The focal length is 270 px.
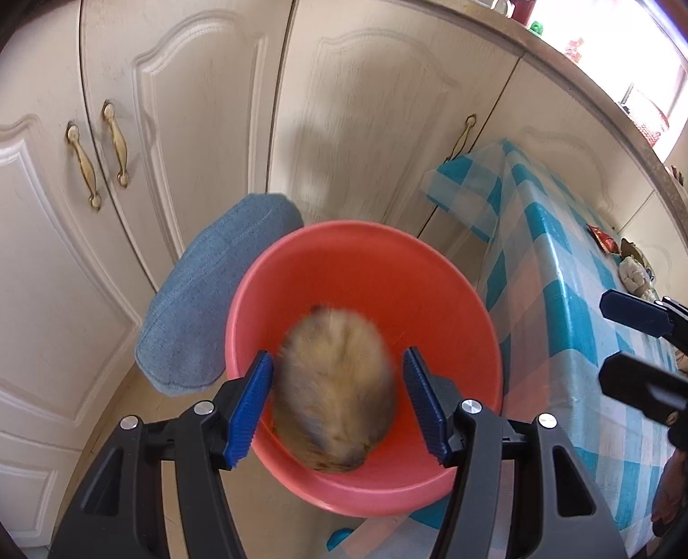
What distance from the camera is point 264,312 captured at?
0.664 ft

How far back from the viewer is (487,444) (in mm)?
56

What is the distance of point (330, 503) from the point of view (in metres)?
0.11

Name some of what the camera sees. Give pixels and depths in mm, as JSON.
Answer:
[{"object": "blue cushion", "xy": [209, 297], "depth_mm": 219}, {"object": "red bucket", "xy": [387, 270], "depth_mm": 265}]

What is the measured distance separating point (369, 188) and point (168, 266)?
465 millimetres

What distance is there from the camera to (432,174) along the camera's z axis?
49.6 centimetres

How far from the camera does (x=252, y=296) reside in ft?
0.59

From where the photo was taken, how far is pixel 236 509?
1.432 feet

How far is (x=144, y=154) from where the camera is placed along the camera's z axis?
27.9cm

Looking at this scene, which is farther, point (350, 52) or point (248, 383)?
point (350, 52)

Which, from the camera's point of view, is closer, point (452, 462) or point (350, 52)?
point (452, 462)

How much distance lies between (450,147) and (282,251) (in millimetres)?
428

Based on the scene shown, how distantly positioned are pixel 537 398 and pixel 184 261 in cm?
28.0

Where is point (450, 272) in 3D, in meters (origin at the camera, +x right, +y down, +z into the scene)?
(0.097, -0.006, 0.236)

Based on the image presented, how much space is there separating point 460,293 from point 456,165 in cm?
33.8

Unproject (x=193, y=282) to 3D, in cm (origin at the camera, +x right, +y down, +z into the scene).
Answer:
(-12.7, 0.2, 20.7)

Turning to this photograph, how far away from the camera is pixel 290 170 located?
64.2 centimetres
